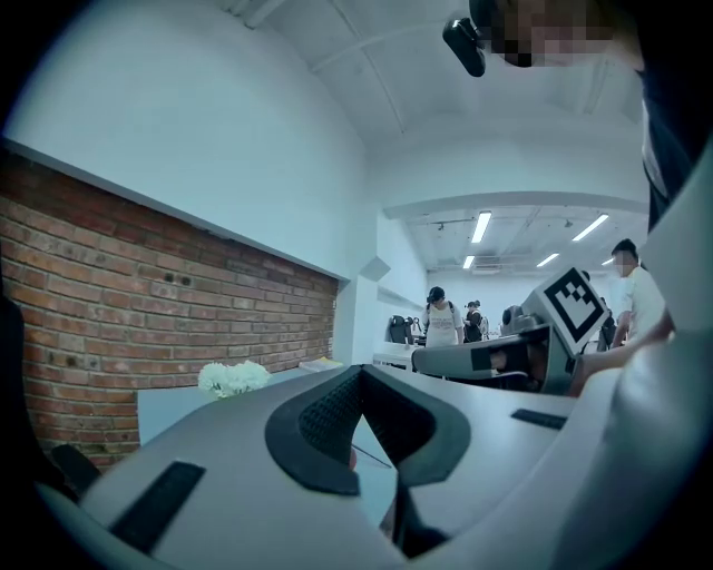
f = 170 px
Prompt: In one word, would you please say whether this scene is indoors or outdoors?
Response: Indoors

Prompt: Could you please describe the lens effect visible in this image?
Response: Wide-angle fisheye distortion

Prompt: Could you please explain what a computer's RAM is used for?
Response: RAM temporarily holds the data and programs that a computer is actively using.

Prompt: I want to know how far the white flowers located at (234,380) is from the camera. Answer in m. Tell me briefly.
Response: Somewhere near 0.230 metres.

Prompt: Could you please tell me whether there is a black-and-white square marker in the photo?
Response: Yes, a black-and-white square marker is visible on the right side.

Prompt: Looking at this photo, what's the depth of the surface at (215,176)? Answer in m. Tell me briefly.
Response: Around 0.484 metres.

